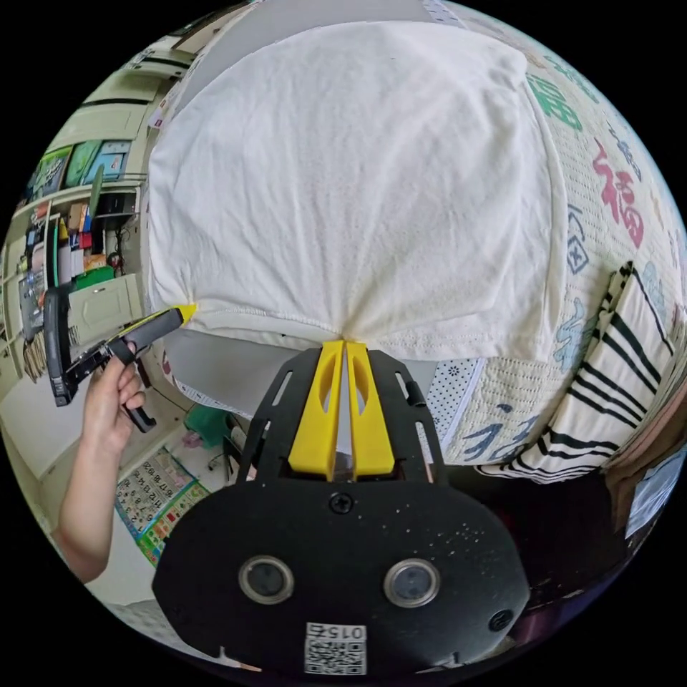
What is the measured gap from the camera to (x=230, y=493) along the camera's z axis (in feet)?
0.14

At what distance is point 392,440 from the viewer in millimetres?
66

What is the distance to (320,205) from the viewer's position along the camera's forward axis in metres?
0.12

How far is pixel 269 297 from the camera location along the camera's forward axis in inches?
6.67

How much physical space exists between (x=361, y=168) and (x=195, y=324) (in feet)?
0.83

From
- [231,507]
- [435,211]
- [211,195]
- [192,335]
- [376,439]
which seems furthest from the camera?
[192,335]

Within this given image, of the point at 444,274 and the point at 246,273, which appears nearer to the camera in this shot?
the point at 444,274

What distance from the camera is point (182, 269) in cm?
19.1

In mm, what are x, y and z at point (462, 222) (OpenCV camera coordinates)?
(79, -82, 102)

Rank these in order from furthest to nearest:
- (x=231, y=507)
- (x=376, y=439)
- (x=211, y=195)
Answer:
1. (x=211, y=195)
2. (x=376, y=439)
3. (x=231, y=507)

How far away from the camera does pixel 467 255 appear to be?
11.0 cm

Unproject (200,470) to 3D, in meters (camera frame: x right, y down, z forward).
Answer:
(-0.930, 0.791, 0.981)

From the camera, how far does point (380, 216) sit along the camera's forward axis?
0.388 feet

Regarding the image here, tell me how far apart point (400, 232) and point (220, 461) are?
4.920 feet

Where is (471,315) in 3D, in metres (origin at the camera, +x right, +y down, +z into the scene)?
(0.100, -0.026, 0.136)

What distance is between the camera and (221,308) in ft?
0.64

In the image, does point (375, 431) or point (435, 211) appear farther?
point (435, 211)

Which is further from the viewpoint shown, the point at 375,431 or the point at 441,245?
the point at 441,245

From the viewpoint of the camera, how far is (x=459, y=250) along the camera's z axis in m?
0.11

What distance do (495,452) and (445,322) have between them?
184 mm

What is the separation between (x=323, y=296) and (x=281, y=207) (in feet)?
0.26

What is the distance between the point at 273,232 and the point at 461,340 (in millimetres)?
174

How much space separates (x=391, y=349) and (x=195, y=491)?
4.845 ft
